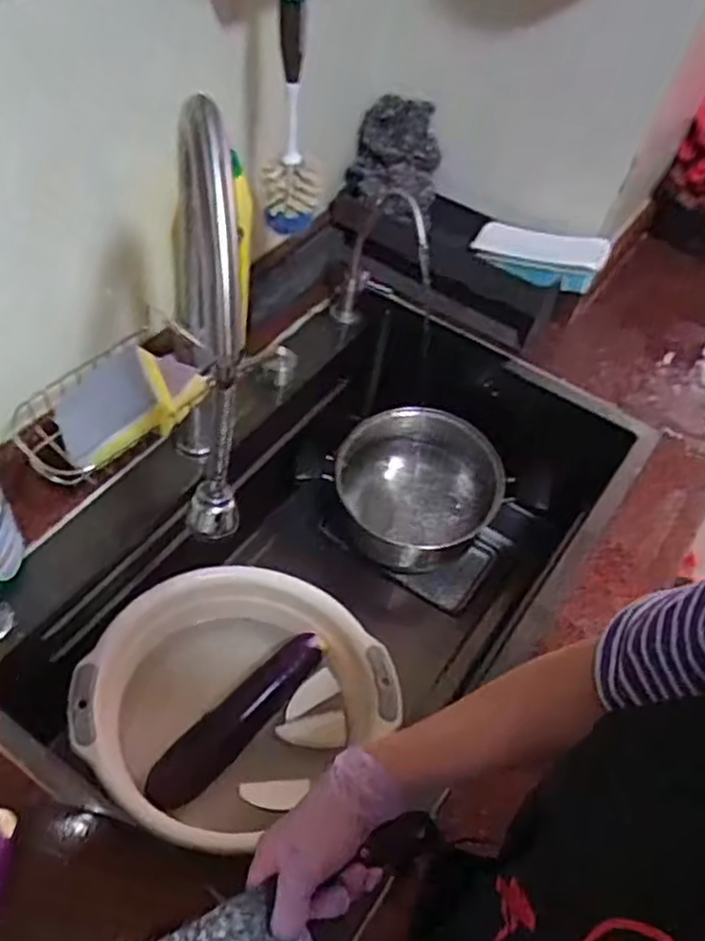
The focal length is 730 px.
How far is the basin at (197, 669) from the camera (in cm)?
78.4
